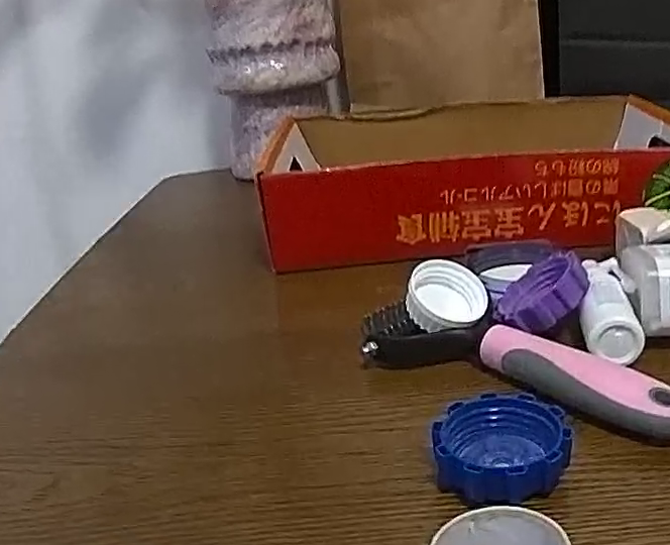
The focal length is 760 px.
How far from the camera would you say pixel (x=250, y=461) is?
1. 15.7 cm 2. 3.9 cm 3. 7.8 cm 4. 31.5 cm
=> 4
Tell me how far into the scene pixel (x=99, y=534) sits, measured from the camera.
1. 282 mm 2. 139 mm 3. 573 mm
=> 1
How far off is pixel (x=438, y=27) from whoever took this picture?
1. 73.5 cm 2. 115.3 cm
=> 1
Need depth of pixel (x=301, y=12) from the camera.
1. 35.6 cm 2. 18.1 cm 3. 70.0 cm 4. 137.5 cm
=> 3
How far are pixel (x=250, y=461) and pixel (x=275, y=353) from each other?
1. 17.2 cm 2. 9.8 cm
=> 2
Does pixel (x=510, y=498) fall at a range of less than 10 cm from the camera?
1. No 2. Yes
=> 1
